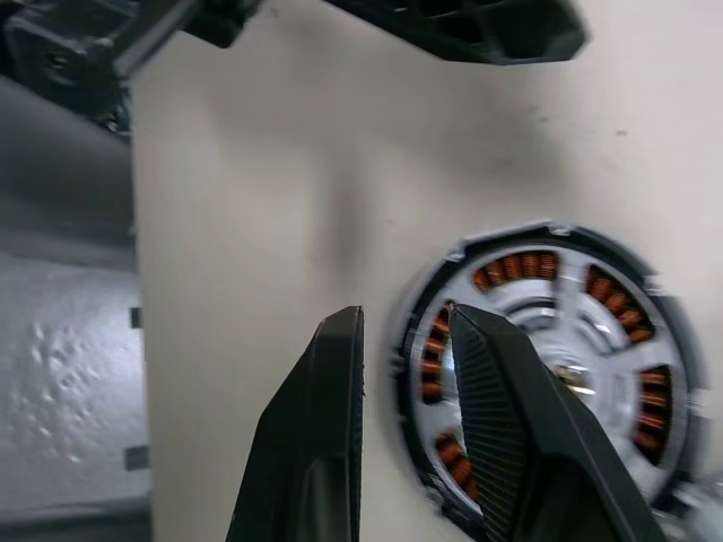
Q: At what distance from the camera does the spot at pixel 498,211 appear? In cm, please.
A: About 15.2 cm.
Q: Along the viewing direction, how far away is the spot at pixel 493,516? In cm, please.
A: 7.2 cm.
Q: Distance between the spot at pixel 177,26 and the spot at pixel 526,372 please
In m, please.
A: Around 0.100 m, point to point.
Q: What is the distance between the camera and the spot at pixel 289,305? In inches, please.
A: 5.8 in from the camera.
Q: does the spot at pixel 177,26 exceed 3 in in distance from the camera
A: Yes.
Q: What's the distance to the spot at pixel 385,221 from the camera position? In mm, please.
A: Estimated at 151 mm.
